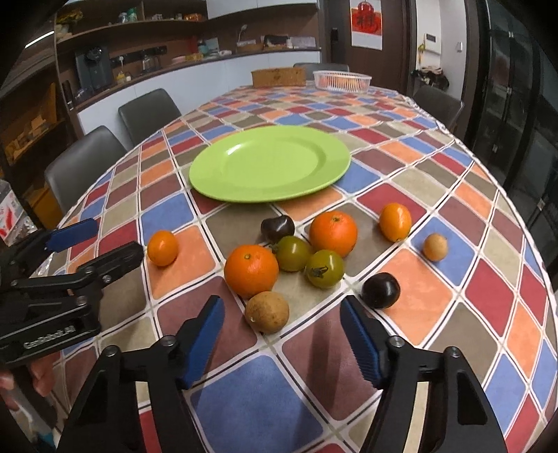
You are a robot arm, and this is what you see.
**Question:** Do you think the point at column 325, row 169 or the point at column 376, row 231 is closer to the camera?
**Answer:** point at column 376, row 231

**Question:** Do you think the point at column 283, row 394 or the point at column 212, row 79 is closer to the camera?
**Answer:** point at column 283, row 394

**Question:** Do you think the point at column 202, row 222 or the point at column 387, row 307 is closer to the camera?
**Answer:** point at column 387, row 307

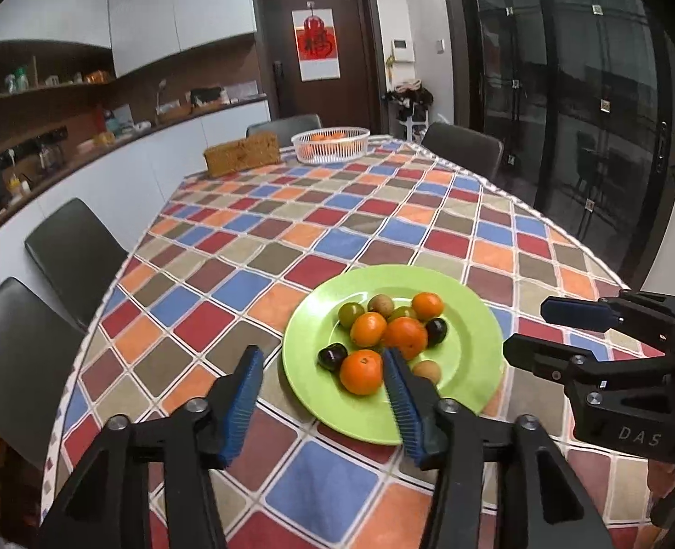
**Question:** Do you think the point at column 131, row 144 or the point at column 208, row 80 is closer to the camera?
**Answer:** point at column 131, row 144

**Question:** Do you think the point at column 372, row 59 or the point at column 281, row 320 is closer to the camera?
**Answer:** point at column 281, row 320

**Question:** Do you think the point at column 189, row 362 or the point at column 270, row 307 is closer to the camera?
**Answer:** point at column 189, row 362

